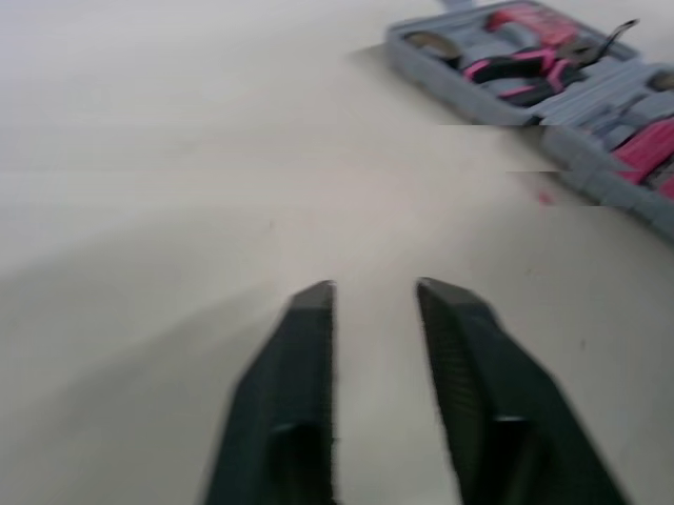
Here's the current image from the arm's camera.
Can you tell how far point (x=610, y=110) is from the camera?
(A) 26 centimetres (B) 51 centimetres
(A) 26 centimetres

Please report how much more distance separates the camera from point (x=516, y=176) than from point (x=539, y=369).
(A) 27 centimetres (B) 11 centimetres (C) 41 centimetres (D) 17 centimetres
(D) 17 centimetres

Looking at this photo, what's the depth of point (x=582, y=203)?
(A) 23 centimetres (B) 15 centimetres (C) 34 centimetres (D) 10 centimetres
(A) 23 centimetres

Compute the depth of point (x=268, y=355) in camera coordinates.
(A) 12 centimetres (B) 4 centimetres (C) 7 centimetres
(C) 7 centimetres

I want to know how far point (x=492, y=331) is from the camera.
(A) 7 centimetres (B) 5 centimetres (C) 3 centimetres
(A) 7 centimetres

